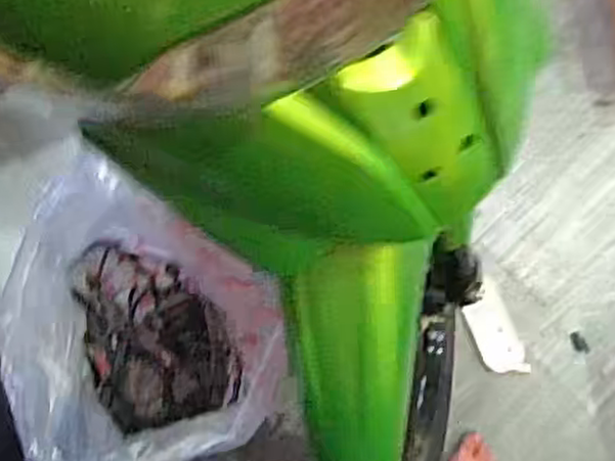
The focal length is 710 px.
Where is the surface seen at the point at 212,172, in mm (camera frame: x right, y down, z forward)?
(-74, -44, 542)

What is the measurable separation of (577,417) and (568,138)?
1.568 ft

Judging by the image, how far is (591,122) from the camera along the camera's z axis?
1.306 metres

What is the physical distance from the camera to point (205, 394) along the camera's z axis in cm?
123.6

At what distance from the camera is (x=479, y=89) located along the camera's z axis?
0.525m

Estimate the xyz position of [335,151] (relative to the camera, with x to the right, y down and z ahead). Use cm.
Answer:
(1.8, -5.4, 50.4)

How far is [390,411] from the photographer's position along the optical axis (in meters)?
0.680

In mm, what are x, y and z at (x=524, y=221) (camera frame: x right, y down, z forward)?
(372, -13, 1289)

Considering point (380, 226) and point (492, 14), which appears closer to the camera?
point (492, 14)

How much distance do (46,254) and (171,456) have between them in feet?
0.911

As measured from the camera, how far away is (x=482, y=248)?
129.4cm

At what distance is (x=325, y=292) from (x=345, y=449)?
14.8cm

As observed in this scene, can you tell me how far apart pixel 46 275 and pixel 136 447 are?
0.232 meters

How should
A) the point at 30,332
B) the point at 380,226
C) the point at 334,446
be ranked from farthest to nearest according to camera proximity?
the point at 30,332 > the point at 334,446 > the point at 380,226

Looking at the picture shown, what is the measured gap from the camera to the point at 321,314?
0.635 meters

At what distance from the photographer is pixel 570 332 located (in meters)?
1.257

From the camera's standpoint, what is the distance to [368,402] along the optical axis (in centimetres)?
65.4

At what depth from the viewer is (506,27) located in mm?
535

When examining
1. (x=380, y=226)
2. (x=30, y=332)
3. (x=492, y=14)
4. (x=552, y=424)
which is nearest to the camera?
(x=492, y=14)

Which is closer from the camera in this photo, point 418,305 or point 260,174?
point 260,174

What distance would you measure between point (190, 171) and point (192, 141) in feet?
0.157

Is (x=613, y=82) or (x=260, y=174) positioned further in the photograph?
(x=613, y=82)

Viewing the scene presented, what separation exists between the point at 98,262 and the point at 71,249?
434 mm
